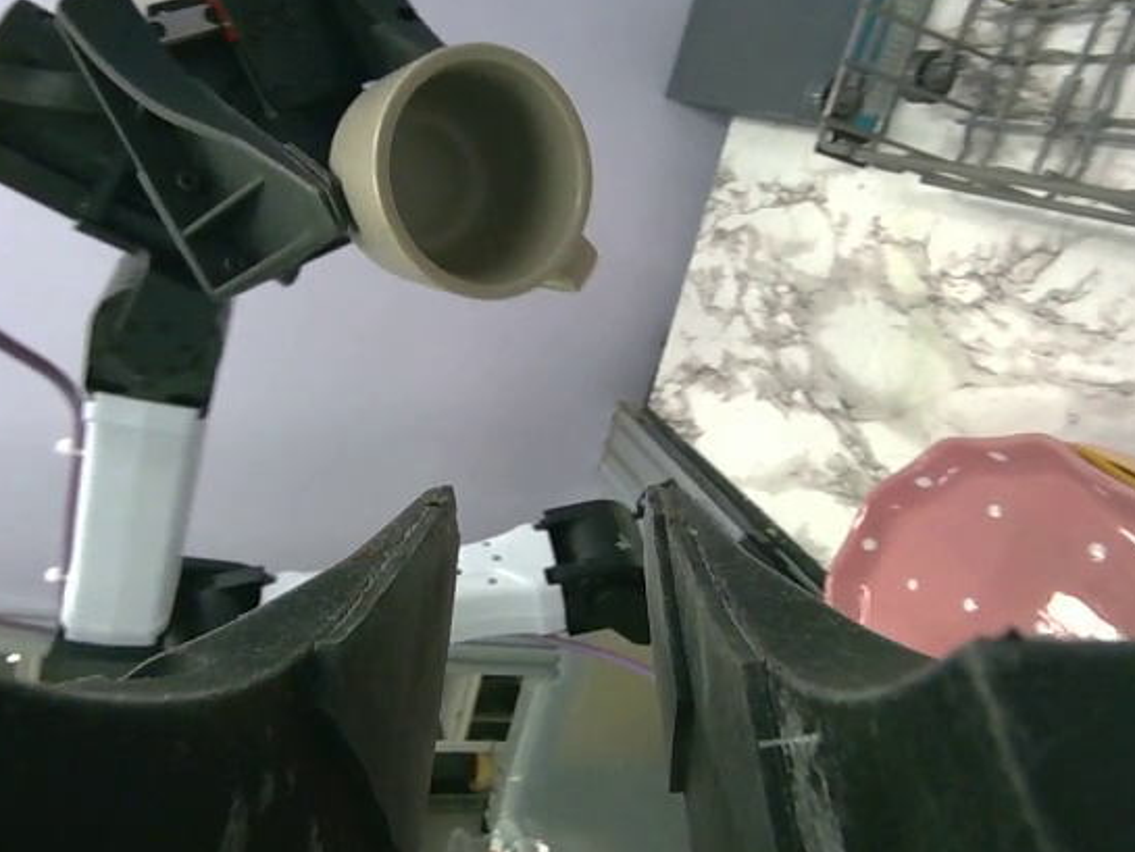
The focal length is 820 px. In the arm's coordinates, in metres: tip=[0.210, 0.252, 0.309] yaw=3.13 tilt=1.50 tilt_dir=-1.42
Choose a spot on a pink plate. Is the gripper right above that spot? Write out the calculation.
Pink plate: at (994, 536)
Spot straight below the gripper: right of the picture
Gap right in the picture ≈ -0.107 m
Gap up in the picture ≈ 0.065 m
Picture right, in the arm's axes = (cos(yaw), sin(yaw)) = (cos(3.13), sin(3.13)) = (-1.000, 0.012)
Picture up, in the arm's axes = (-sin(yaw), cos(yaw)) = (-0.012, -1.000)
Move = gap right × picture right + gap up × picture up = -0.107 × (-1.000, 0.012) + 0.065 × (-0.012, -1.000) = (0.106, -0.066) m
Target = tip + move = (0.210, 0.252) + (0.106, -0.066) = (0.316, 0.186) m
Length of the move = √(0.106² + (-0.066)²) = 0.125 m
Lined up (within 0.02 m)? 0.125 ≥ 0.02, so no
